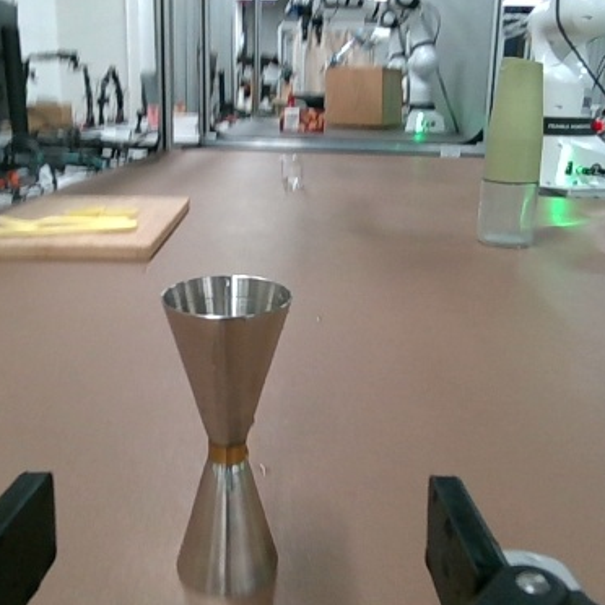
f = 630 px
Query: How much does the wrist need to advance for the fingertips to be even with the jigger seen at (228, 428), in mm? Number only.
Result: 75
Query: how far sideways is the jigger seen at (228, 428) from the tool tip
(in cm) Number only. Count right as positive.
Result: -1.1
